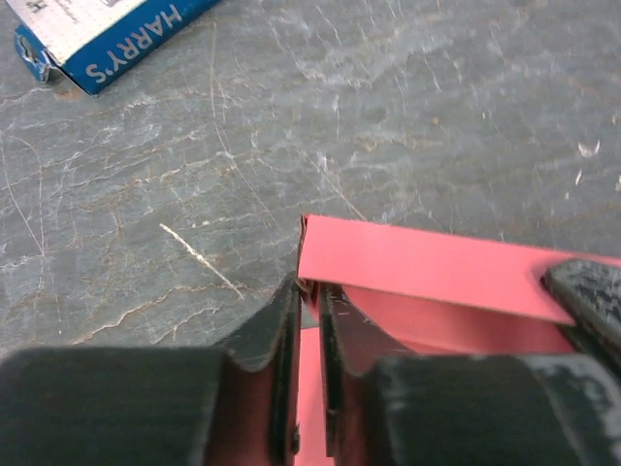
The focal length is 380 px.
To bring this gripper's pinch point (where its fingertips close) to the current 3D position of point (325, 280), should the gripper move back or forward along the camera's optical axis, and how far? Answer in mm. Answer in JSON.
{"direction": "back", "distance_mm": 34}

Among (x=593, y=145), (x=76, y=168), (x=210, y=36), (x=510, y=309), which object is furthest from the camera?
(x=210, y=36)

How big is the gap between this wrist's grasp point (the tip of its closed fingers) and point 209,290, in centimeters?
7.9

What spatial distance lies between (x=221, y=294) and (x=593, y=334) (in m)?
0.16

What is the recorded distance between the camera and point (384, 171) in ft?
0.71

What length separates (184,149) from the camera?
0.24 meters

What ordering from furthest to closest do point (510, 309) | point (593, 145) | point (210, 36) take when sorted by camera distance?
point (210, 36), point (593, 145), point (510, 309)

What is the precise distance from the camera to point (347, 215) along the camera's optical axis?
0.688ft

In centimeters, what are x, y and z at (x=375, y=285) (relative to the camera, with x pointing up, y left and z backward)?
(-1.5, -1.7, -11.3)

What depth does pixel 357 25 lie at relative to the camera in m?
0.26

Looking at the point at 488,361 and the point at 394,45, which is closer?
the point at 488,361

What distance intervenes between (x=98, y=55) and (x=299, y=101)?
13.3 cm

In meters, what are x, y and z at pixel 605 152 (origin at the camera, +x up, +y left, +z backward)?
(0.044, -0.156, -0.203)

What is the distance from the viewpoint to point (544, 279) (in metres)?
0.11

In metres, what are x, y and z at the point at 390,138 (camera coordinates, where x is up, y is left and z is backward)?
(0.056, -0.043, -0.223)

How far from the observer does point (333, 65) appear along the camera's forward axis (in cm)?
24.6

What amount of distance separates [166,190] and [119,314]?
0.07m

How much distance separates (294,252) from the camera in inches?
8.12

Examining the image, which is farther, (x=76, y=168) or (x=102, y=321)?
(x=76, y=168)

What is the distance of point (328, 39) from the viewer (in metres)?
0.25

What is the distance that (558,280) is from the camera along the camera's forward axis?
0.10m

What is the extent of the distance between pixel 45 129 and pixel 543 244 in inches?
12.56

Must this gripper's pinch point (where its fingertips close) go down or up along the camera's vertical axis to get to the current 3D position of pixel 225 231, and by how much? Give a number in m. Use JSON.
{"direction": "up", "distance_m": 0.021}

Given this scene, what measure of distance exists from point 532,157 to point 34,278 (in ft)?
0.96

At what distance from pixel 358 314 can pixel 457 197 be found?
5.03 inches

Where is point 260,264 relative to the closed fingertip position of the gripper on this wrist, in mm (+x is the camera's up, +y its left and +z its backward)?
(3, 28, -57)
